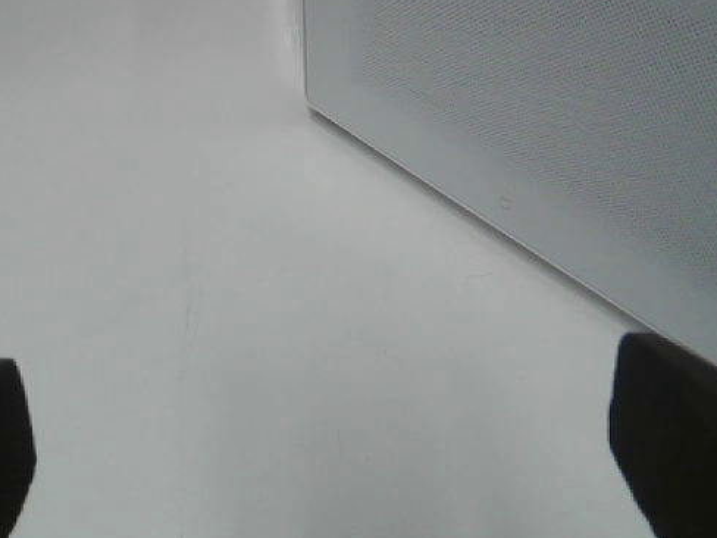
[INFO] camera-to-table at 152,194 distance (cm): 48.7
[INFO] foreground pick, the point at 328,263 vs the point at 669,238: point at 669,238
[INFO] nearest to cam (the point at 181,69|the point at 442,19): point at 442,19
